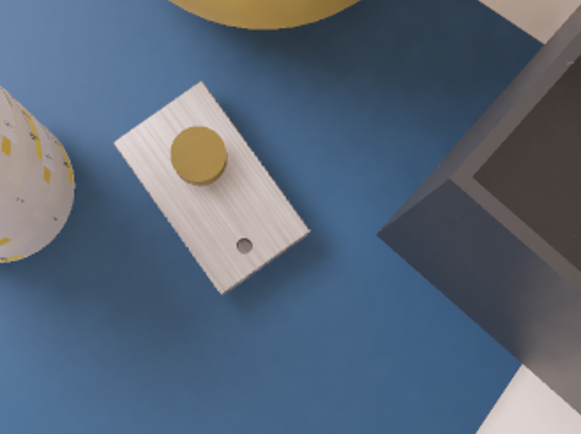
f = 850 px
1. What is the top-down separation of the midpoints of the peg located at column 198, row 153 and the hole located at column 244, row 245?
0.04 m.
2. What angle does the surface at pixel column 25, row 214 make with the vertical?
0°.
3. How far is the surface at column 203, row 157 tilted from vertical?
90°.
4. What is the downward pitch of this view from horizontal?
82°.
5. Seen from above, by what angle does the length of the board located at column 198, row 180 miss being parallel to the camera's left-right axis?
54°.
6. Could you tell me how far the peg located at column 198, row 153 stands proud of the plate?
0.01 m.
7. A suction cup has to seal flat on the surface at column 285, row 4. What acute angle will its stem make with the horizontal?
3°.
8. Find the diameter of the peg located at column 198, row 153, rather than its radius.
0.02 m.
